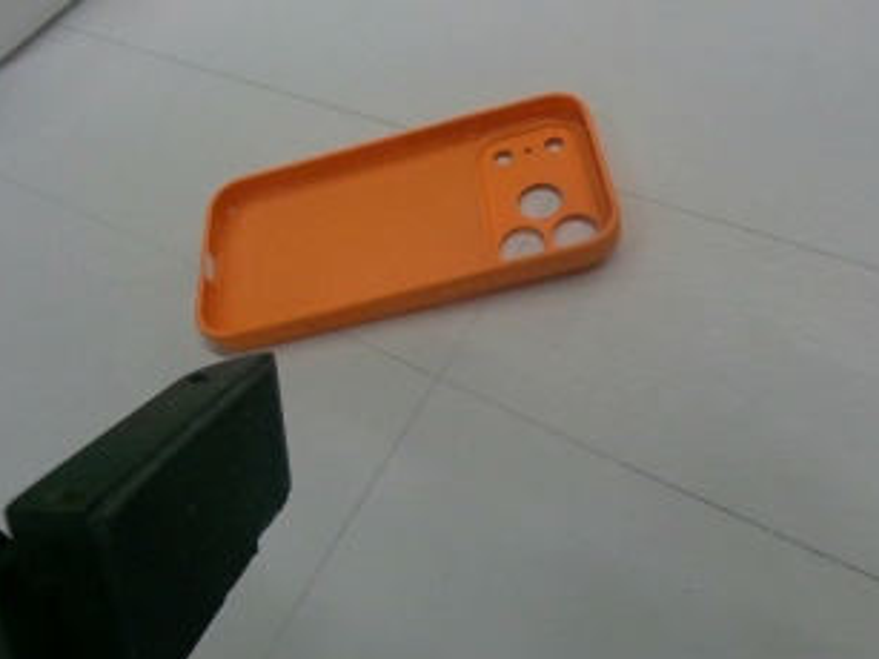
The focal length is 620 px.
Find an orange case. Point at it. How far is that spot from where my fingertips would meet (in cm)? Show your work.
Where the fingertips would meet: at (580, 379), depth ≈ 11.2 cm
Orange case: at (379, 230), depth ≈ 23.6 cm
Ahead = object depth - fingertip depth = 23.6 - 11.2 = 12.4 cm
Right of the fingertips ≈ -6.6 cm
Down from the fingertips ≈ -4.9 cm
Distance = √(ahead² + right² + down²) = √(12.4² + (-6.6)² + (-4.9)²) = 14.9 cm
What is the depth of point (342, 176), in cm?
25.1
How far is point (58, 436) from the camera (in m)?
0.219
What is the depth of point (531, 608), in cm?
16.9
